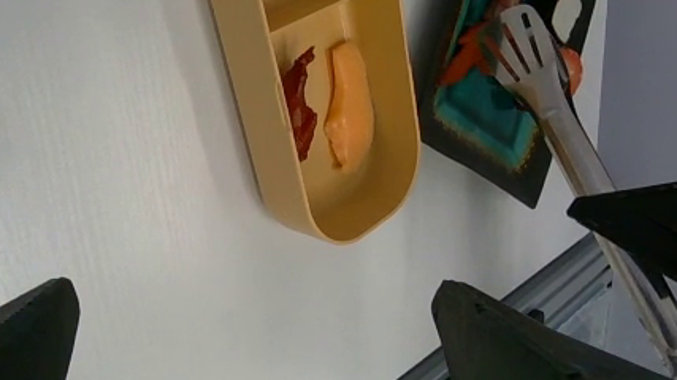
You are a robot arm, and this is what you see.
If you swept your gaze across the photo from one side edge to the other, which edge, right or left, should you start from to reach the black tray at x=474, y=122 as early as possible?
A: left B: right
B
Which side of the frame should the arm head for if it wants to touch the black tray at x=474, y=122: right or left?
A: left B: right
B
